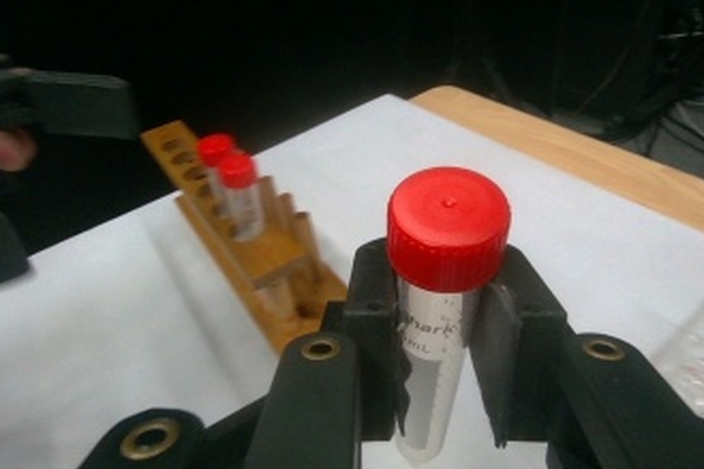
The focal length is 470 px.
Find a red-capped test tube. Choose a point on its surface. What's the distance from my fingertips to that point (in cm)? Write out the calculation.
Where the fingertips would meet: at (425, 279), depth ≈ 11.2 cm
Red-capped test tube: at (236, 165), depth ≈ 25.0 cm
Ahead = object depth − fingertip depth = 25.0 − 11.2 = 13.8 cm
Right of the fingertips ≈ -9.1 cm
Down from the fingertips ≈ -5.3 cm
Total distance = √(ahead² + right² + down²) = √(13.8² + (-9.1)² + (-5.3)²) = 17.4 cm
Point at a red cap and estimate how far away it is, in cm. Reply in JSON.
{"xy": [448, 232], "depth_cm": 6.3}
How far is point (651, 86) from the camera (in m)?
1.506
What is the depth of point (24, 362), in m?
0.340
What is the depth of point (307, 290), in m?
0.338
